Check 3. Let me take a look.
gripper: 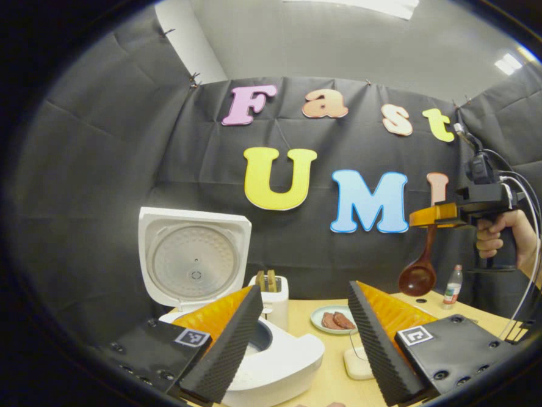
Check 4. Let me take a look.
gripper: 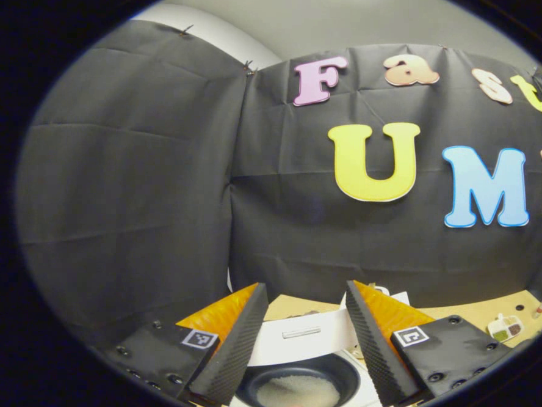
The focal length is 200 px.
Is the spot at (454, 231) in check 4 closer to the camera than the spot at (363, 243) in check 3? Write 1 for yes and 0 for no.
1

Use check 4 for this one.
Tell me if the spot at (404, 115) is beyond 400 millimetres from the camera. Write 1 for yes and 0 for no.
1

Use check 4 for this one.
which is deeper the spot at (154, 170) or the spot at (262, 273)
the spot at (262, 273)

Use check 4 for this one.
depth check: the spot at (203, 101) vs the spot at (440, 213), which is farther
the spot at (203, 101)

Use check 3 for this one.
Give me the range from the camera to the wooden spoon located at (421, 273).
222 millimetres

